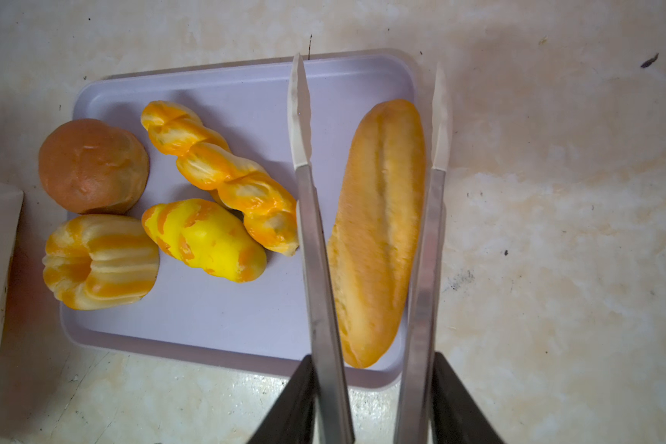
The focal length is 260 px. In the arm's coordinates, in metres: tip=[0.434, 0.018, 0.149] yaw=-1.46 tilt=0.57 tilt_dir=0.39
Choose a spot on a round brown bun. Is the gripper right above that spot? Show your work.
Round brown bun: at (91, 165)
Where the gripper would land: (366, 372)
Offset right in the picture ≈ -0.274 m
Offset up in the picture ≈ 0.114 m
Picture right, in the arm's axes = (cos(yaw), sin(yaw)) = (cos(-1.46), sin(-1.46)) = (0.111, -0.994)
Picture up, in the arm's axes = (-sin(yaw), cos(yaw)) = (0.994, 0.111)
Move = offset right × picture right + offset up × picture up = -0.274 × (0.111, -0.994) + 0.114 × (0.994, 0.111) = (0.083, 0.285) m
New position = tip + move = (0.434, 0.018) + (0.083, 0.285) = (0.517, 0.303) m
Length of the move = √(0.083² + 0.285²) = 0.297 m
Lined up (within 0.02 m)? 0.297 ≥ 0.02, so no
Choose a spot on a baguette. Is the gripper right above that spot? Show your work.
Baguette: at (379, 231)
Where the gripper would land: (366, 372)
Offset right in the picture ≈ -0.005 m, after correcting for the viewing angle (in raw pixels, the point is right of the landing spot)
Offset up in the picture ≈ 0.053 m
Picture right, in the arm's axes = (cos(yaw), sin(yaw)) = (cos(-1.46), sin(-1.46)) = (0.111, -0.994)
Picture up, in the arm's axes = (-sin(yaw), cos(yaw)) = (0.994, 0.111)
Move = offset right × picture right + offset up × picture up = -0.005 × (0.111, -0.994) + 0.053 × (0.994, 0.111) = (0.052, 0.011) m
New position = tip + move = (0.434, 0.018) + (0.052, 0.011) = (0.486, 0.029) m
Length of the move = √(0.052² + 0.011²) = 0.053 m
Lined up (within 0.02 m)? 0.053 ≥ 0.02, so no
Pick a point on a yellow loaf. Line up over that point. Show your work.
Yellow loaf: at (204, 239)
Where the gripper would land: (366, 372)
Offset right in the picture ≈ -0.156 m
Offset up in the picture ≈ 0.050 m
Picture right, in the arm's axes = (cos(yaw), sin(yaw)) = (cos(-1.46), sin(-1.46)) = (0.111, -0.994)
Picture up, in the arm's axes = (-sin(yaw), cos(yaw)) = (0.994, 0.111)
Move = offset right × picture right + offset up × picture up = -0.156 × (0.111, -0.994) + 0.050 × (0.994, 0.111) = (0.032, 0.161) m
New position = tip + move = (0.434, 0.018) + (0.032, 0.161) = (0.466, 0.179) m
Length of the move = √(0.032² + 0.161²) = 0.164 m
Lined up before the move (within 0.02 m)? 0.164 ≥ 0.02, so no
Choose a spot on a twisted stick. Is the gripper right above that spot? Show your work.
Twisted stick: at (219, 171)
Where the gripper would land: (366, 372)
Offset right in the picture ≈ -0.149 m
Offset up in the picture ≈ 0.105 m
Picture right, in the arm's axes = (cos(yaw), sin(yaw)) = (cos(-1.46), sin(-1.46)) = (0.111, -0.994)
Picture up, in the arm's axes = (-sin(yaw), cos(yaw)) = (0.994, 0.111)
Move = offset right × picture right + offset up × picture up = -0.149 × (0.111, -0.994) + 0.105 × (0.994, 0.111) = (0.088, 0.160) m
New position = tip + move = (0.434, 0.018) + (0.088, 0.160) = (0.522, 0.178) m
Length of the move = √(0.088² + 0.160²) = 0.183 m
Lined up (within 0.02 m)? 0.183 ≥ 0.02, so no
